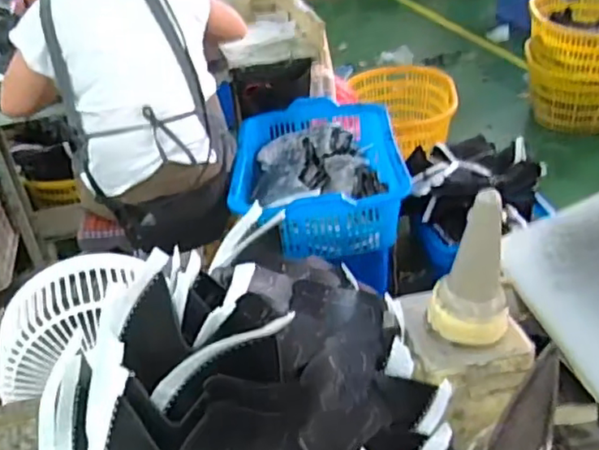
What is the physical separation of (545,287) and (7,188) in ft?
5.870

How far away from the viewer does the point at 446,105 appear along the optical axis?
8.368 ft

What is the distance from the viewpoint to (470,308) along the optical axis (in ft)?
1.780

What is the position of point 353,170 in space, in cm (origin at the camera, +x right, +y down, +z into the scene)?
(12.6, -12.8, 139.7)

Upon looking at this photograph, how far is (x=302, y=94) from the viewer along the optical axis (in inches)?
67.73

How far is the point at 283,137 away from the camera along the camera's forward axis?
5.461 feet

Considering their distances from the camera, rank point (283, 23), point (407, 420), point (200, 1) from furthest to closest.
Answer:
1. point (283, 23)
2. point (200, 1)
3. point (407, 420)

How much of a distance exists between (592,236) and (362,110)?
1051mm

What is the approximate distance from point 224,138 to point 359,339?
889mm

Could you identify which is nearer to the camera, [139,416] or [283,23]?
[139,416]

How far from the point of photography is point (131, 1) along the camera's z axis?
1.242 meters

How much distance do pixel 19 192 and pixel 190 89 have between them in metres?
0.994

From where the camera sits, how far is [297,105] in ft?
5.439

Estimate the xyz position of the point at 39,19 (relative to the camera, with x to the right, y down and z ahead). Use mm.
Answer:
(-552, -437, 1266)

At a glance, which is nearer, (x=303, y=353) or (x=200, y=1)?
(x=303, y=353)

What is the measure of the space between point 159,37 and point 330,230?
1.798 ft

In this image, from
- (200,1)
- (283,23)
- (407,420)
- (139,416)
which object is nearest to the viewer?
(139,416)

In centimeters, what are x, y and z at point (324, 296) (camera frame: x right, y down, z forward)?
(2.4, 7.1, 58.7)

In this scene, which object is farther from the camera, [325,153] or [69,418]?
[325,153]

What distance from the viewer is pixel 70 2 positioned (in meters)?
1.235

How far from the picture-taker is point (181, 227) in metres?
1.335

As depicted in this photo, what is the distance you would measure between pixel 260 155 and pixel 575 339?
115.3 centimetres

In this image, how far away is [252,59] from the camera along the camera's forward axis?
1.770 meters
